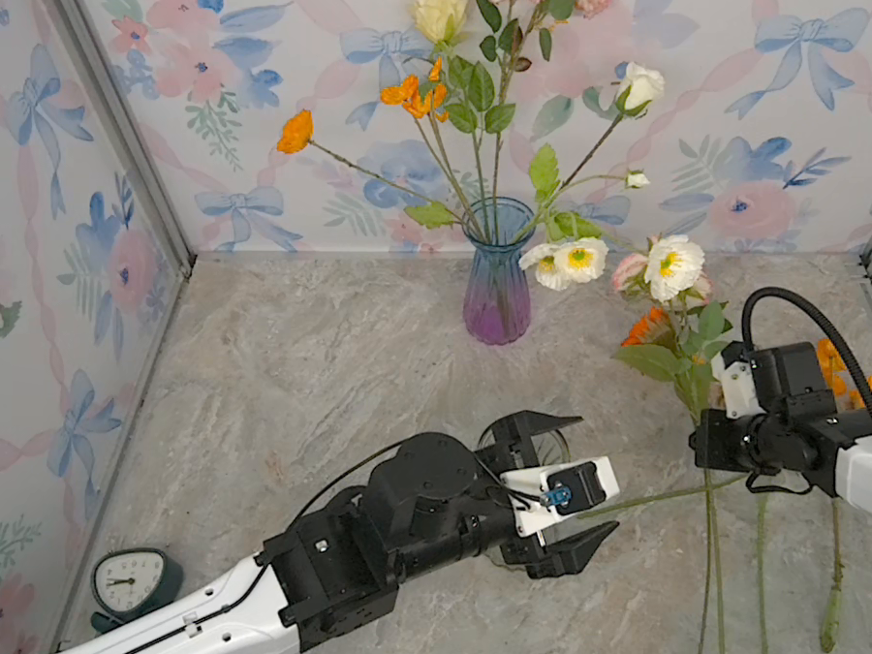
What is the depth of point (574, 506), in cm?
52.0
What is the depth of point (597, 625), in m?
0.857
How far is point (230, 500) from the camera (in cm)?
95.6
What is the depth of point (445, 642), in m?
0.847
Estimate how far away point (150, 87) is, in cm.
102.4
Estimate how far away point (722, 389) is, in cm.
83.0
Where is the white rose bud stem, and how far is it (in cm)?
(639, 86), 83.6 cm
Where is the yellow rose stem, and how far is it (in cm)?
(441, 16), 89.3 cm
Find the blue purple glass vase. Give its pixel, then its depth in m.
(498, 290), 1.047 m
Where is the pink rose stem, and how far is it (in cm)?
(518, 4), 90.5 cm
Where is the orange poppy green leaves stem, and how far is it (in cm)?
(834, 598), 85.2 cm
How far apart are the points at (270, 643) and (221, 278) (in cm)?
85.6
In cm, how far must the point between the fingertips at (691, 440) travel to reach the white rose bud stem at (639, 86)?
43.3
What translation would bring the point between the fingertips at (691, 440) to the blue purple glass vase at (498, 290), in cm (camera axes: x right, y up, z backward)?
-24.0, 19.7, -13.7
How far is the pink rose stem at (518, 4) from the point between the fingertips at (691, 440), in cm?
58.8
